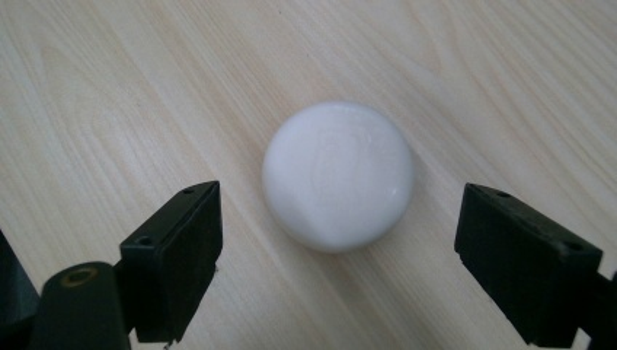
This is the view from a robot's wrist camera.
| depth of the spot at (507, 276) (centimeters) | 7.5 |
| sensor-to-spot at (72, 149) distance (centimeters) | 17.1 |
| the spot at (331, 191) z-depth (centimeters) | 12.8 |
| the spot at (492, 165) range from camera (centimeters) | 16.7 |
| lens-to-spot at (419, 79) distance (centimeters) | 17.3 |
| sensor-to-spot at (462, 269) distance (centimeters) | 16.0 |
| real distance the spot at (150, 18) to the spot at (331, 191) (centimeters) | 14.8 |
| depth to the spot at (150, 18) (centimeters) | 18.0 |
